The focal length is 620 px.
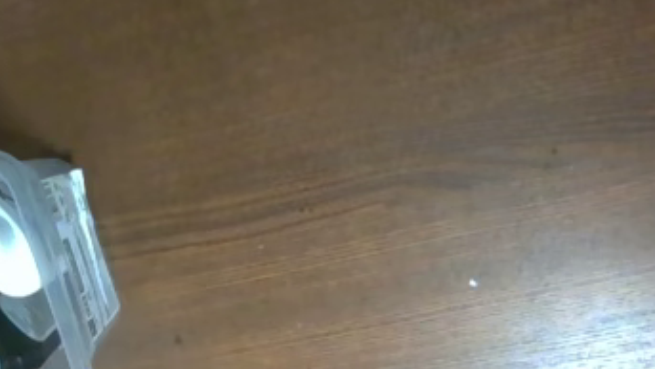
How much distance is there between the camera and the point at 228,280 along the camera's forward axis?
385 millimetres

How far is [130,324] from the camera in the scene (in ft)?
1.27

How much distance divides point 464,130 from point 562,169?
0.203 ft

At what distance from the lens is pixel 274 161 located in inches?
14.80

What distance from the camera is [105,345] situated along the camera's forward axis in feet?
1.27

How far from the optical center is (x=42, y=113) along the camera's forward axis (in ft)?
1.21

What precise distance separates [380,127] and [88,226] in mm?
188

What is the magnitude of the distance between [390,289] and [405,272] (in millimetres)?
14

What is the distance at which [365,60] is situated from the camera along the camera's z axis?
1.215 feet

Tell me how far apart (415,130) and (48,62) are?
226 millimetres

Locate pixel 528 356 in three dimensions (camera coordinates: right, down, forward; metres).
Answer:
(0.123, 0.107, 0.396)

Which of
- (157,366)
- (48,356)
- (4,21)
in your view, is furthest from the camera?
(157,366)

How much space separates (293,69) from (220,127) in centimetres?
5.5

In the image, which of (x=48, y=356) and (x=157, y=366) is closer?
(x=48, y=356)

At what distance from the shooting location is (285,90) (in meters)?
0.37

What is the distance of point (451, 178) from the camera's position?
0.38 m

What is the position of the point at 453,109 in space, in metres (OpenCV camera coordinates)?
(0.073, -0.044, 0.375)

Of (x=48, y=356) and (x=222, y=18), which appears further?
(x=222, y=18)

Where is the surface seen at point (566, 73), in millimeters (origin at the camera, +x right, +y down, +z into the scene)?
(136, -64, 375)

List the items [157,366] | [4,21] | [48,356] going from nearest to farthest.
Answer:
[48,356], [4,21], [157,366]

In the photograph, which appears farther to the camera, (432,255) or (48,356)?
(432,255)

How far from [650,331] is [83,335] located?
0.33 metres

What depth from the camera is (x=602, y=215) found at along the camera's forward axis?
38.6 centimetres
